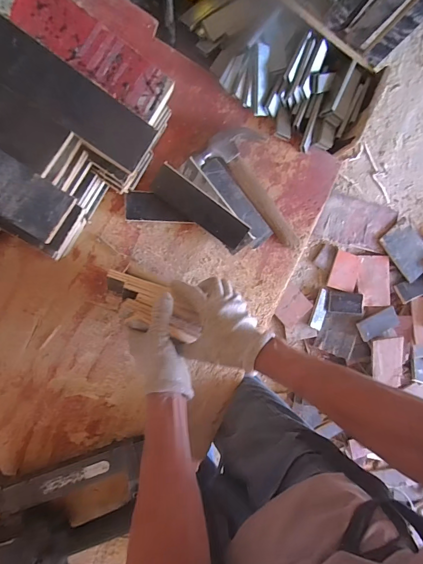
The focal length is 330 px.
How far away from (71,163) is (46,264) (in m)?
0.188

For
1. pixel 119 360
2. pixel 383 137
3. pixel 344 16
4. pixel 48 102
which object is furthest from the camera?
pixel 383 137

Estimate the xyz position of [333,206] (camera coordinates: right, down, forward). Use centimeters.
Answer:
(47.1, -29.3, 129.3)

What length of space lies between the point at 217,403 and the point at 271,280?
0.251 metres

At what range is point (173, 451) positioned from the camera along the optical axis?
15.01 inches

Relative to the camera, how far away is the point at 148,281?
510 mm

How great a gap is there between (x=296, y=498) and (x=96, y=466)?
0.329 metres

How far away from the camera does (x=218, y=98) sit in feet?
1.831

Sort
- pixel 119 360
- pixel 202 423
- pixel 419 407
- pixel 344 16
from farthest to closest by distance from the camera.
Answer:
pixel 344 16
pixel 202 423
pixel 119 360
pixel 419 407

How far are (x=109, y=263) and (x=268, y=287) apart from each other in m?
0.287

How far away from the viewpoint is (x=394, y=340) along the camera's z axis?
136.6 centimetres

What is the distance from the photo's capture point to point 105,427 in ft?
1.891

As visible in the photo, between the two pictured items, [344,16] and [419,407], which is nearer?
[419,407]

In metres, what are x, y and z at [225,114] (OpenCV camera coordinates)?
(0.023, -0.281, 0.562)

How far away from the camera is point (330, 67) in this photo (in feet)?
2.030

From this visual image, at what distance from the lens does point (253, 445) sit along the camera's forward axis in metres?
0.517

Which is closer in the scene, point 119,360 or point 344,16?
point 119,360

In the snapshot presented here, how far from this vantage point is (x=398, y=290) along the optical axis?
141.2 cm

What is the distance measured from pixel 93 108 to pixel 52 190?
107 mm

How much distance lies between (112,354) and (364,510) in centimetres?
41.0

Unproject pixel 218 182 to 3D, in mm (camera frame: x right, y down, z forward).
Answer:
(12, -164, 552)

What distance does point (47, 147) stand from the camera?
37.5 centimetres
